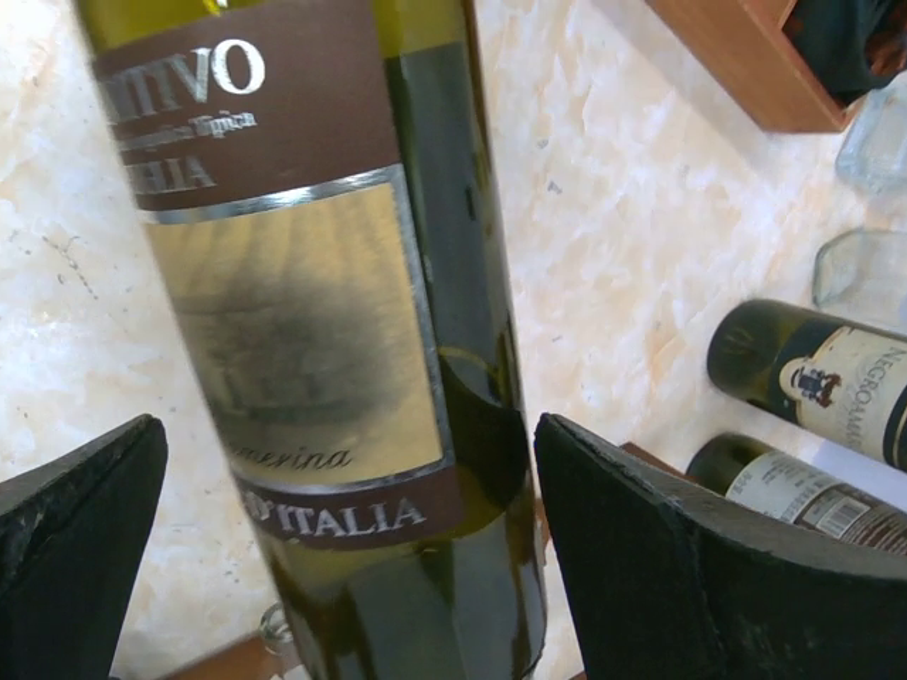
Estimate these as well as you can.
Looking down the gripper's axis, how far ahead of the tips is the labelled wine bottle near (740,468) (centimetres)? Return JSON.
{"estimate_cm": 13.1}
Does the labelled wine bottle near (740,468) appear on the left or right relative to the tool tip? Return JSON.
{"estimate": "right"}
